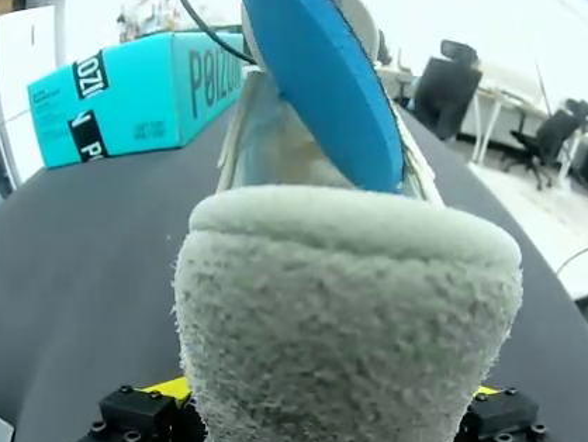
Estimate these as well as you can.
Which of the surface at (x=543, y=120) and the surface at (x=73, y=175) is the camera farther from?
surface at (x=543, y=120)
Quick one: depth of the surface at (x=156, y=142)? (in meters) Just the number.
0.364
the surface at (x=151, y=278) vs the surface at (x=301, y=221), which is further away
surface at (x=151, y=278)
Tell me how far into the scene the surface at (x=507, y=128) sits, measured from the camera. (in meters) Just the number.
2.662
